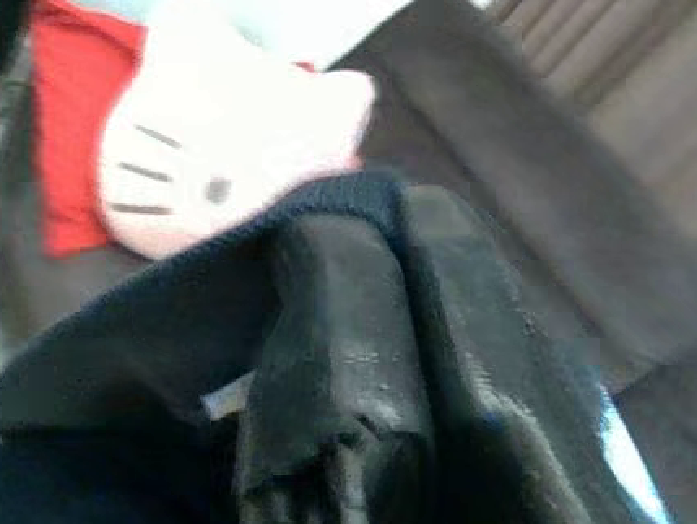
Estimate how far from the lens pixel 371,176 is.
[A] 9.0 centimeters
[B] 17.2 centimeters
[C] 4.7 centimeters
A

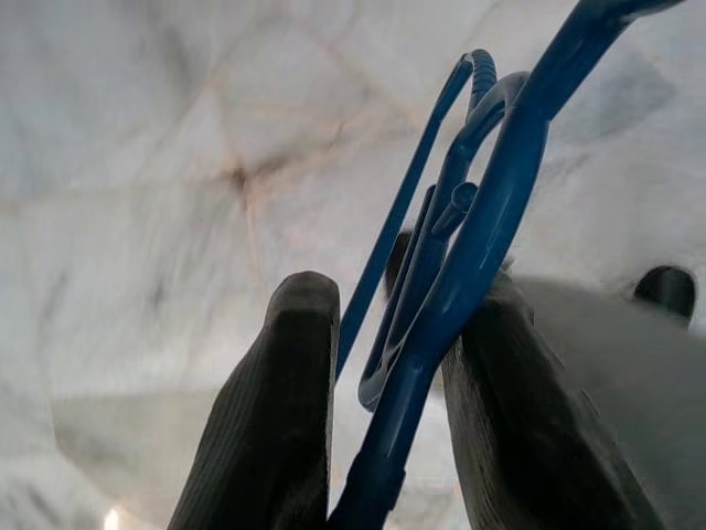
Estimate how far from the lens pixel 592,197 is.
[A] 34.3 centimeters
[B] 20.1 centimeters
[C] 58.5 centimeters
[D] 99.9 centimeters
C

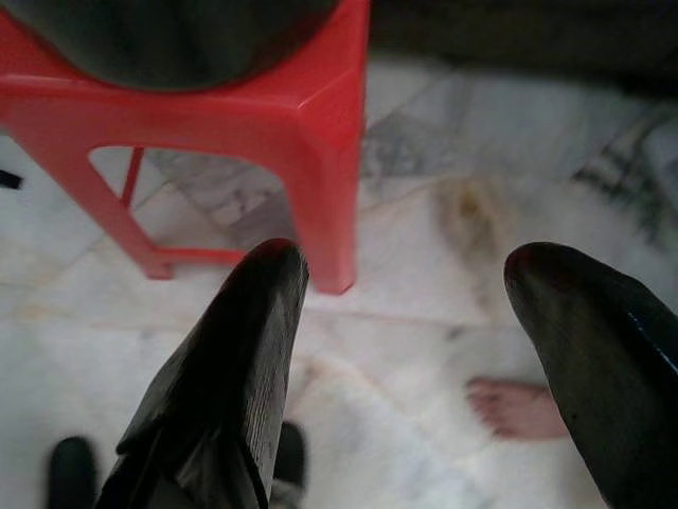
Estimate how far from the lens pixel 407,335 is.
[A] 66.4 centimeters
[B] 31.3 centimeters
A

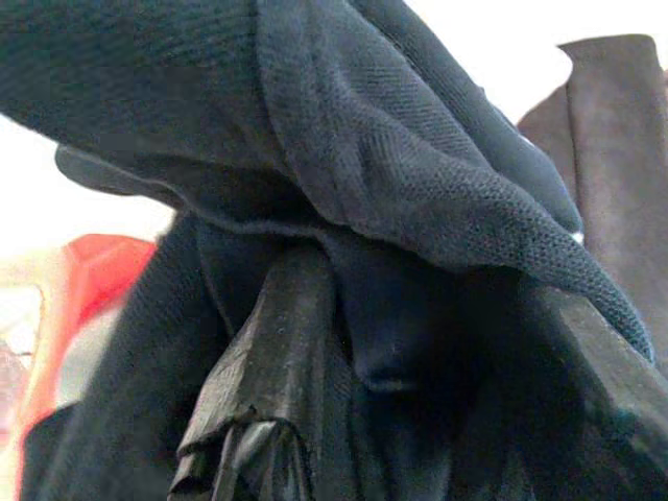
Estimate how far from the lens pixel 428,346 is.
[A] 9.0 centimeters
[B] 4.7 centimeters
A

